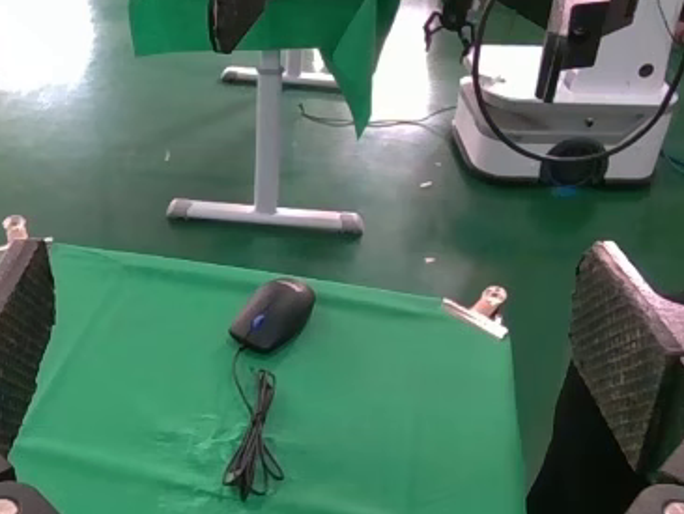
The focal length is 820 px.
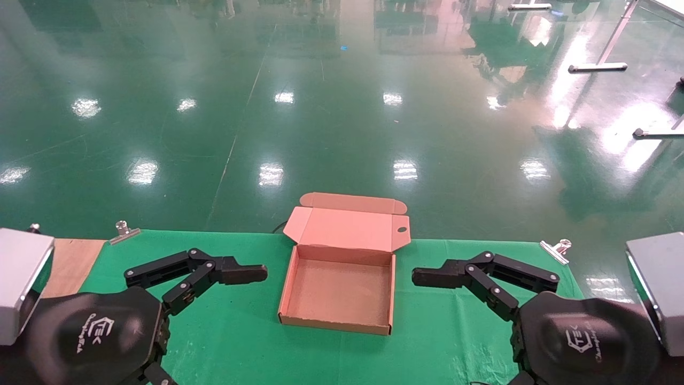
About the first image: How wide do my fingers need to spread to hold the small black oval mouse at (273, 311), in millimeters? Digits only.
61
